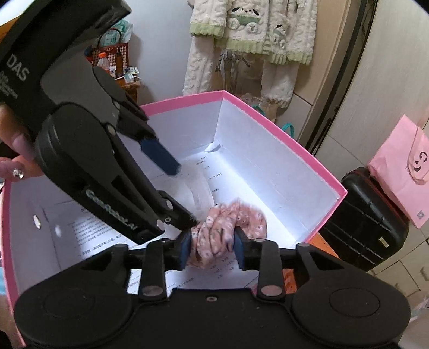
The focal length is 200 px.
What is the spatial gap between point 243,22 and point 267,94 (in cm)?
47.5

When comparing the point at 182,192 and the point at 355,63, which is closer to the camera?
the point at 182,192

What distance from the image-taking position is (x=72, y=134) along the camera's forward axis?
2.97 inches

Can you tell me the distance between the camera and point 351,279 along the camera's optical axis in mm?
51

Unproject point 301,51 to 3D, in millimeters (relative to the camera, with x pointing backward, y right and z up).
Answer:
(-714, 381, 547)

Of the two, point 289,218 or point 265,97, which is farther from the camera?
point 265,97

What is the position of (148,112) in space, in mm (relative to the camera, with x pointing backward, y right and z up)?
(-218, -76, 72)

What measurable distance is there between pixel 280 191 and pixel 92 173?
0.229m

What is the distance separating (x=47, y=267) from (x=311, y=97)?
1154 millimetres

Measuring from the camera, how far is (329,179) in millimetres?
187

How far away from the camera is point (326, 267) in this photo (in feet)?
0.229

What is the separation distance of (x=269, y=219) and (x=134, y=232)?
20.0cm

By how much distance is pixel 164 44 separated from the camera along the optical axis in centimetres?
110.6

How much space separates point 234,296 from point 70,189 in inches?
3.33

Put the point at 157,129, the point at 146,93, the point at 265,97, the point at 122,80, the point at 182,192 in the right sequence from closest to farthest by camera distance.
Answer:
the point at 157,129 → the point at 182,192 → the point at 122,80 → the point at 265,97 → the point at 146,93

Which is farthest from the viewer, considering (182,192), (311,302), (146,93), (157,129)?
(146,93)

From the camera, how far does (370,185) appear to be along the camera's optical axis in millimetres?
578

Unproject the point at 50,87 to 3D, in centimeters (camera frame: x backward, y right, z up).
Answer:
(-6.6, -7.7, 4.3)

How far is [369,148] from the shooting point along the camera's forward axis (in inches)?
25.83

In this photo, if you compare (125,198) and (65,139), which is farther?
(125,198)

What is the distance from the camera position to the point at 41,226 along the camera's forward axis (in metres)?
0.163

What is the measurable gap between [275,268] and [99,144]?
3.96 inches

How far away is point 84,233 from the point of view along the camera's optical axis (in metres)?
0.203
